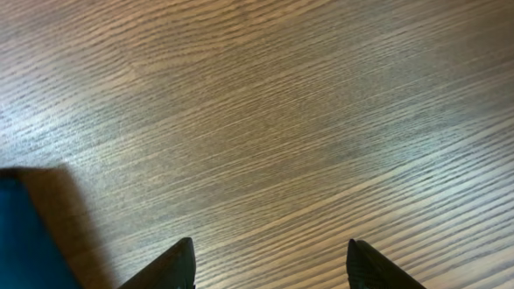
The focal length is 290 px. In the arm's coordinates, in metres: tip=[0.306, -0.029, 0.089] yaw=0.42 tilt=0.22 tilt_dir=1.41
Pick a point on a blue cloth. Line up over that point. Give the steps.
Blue cloth: pixel (38, 280)
Where the gripper would land: (259, 164)
Offset right in the picture ≈ -0.139 m
Offset up in the picture ≈ -0.067 m
Picture right, in the arm's axes = (cos(yaw), sin(yaw)) = (cos(0.42), sin(0.42)) = (0.913, 0.408)
Picture up, in the arm's axes = (-sin(yaw), cos(yaw)) = (-0.408, 0.913)
Move = offset right × picture right + offset up × picture up = -0.139 × (0.913, 0.408) + (-0.067) × (-0.408, 0.913) = (-0.100, -0.118) m
Target = tip + move = (0.306, -0.029) + (-0.100, -0.118) = (0.206, -0.147) m
Distance to move = √((-0.100)² + (-0.118)²) = 0.155 m
Lined up before the move (within 0.02 m)? 0.155 ≥ 0.02, so no
